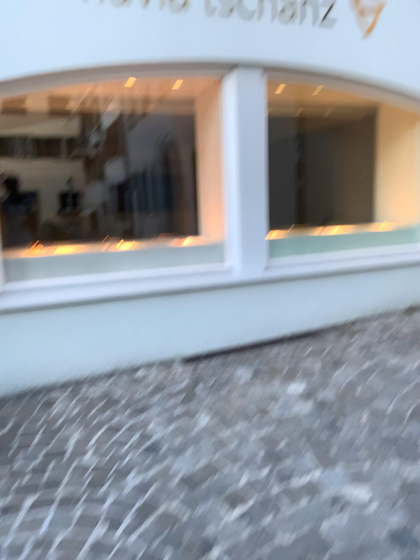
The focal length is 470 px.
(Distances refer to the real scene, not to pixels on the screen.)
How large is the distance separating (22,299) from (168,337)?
93 cm

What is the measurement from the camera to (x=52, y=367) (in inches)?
108

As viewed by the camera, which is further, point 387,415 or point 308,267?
point 308,267

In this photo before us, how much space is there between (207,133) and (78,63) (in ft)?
3.28

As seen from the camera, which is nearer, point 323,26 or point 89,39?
point 89,39

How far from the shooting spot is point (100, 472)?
1993 millimetres

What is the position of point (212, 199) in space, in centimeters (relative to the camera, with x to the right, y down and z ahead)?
(2, -54, 338)

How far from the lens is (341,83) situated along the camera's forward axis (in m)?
3.32

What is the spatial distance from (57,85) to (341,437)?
2359mm

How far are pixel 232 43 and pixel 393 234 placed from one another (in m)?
1.78

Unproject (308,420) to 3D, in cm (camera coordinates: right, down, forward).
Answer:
(46, 68, 217)

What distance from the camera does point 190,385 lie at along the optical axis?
2.68m

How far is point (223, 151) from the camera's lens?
126 inches

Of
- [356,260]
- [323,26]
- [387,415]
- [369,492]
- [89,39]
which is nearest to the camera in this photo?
[369,492]

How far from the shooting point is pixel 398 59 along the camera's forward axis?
335cm

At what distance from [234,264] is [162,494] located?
1.72 metres

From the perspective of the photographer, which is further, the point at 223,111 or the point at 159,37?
the point at 223,111

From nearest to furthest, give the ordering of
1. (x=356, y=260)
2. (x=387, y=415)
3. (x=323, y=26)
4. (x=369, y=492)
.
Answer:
(x=369, y=492)
(x=387, y=415)
(x=323, y=26)
(x=356, y=260)

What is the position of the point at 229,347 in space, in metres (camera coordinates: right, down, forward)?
(0.14, 0.51, 3.19)

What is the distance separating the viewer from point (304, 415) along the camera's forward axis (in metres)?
2.20

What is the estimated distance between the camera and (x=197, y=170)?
3.32 meters

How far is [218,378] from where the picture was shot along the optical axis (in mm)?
2760

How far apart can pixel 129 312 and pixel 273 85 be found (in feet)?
5.98
